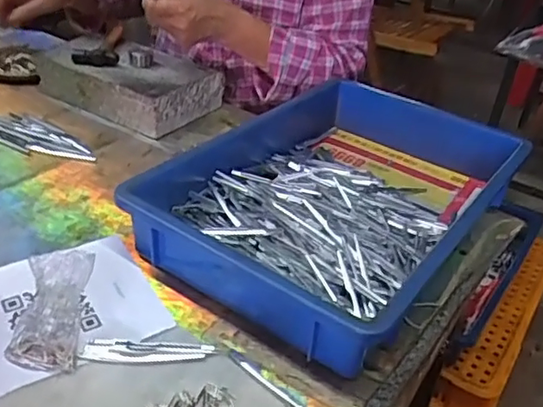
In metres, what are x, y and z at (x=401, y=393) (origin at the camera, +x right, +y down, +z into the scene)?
(0.104, 0.152, 0.478)

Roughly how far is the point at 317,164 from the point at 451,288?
0.235 metres

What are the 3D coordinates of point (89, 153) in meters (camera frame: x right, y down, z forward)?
(-0.226, -0.063, 0.741)

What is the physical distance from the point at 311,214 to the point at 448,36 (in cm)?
127.1

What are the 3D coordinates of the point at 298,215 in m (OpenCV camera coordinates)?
(0.028, 0.012, 0.620)

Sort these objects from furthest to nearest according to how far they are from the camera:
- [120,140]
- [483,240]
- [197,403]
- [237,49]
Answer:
[237,49], [120,140], [483,240], [197,403]

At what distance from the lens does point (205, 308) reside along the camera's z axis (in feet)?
1.802

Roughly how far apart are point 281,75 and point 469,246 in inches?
14.21

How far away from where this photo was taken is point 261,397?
1.549ft

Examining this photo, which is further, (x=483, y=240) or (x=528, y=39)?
(x=528, y=39)

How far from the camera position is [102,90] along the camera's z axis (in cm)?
81.7

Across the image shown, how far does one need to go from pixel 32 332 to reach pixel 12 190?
220mm

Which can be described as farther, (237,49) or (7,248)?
(237,49)

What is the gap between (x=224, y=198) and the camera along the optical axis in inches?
24.79

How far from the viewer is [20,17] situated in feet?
2.892

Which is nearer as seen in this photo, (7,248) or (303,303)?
(303,303)

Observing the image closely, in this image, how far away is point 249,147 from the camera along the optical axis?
2.341 ft

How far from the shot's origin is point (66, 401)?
17.89 inches

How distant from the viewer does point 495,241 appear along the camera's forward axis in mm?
660

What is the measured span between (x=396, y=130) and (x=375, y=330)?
1.358 ft

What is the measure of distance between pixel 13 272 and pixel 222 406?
235 millimetres

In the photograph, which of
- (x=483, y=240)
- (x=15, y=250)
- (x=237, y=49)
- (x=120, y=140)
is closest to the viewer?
(x=15, y=250)

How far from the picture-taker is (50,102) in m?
0.831
